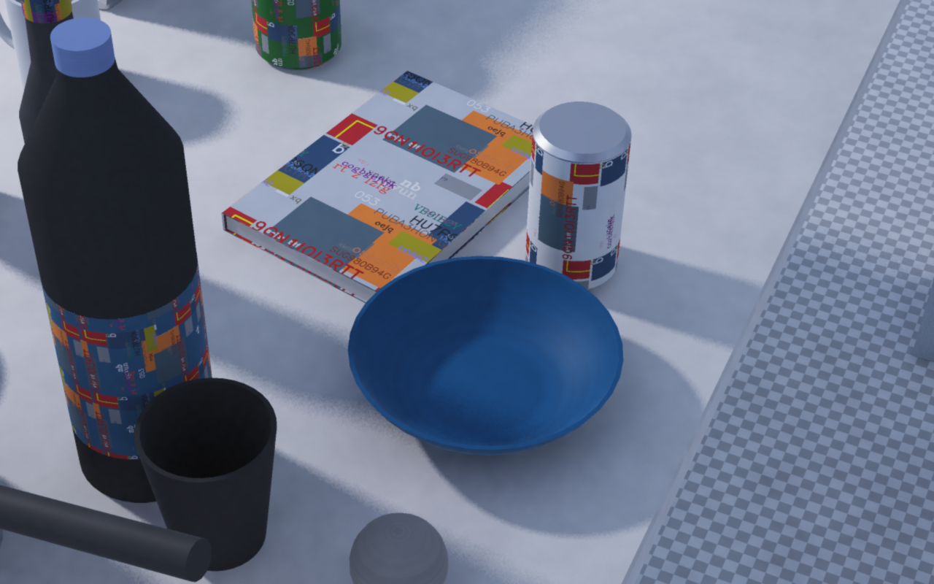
**Question:** The bottle near <112, 252> is how far from the camera?
1) 860 mm
2) 410 mm
**Answer:** 1

**Question:** The spot at <193, 433> is how far from the camera?
1) 297 mm
2) 440 mm
3) 650 mm
4) 962 mm
**Answer:** 4

**Question:** The bowl near <485, 354> is how far from the camera?
1) 1998 mm
2) 1091 mm
**Answer:** 2

**Question:** The book near <389, 187> is how far from the camera?
1) 1199 mm
2) 637 mm
**Answer:** 1

**Question:** The spot at <379, 482> is how far from the camera?
1) 1690 mm
2) 1012 mm
3) 606 mm
4) 363 mm
**Answer:** 2

**Question:** The cup near <211, 447> is how far from the camera?
1) 972 mm
2) 9698 mm
3) 2092 mm
4) 4504 mm
**Answer:** 1

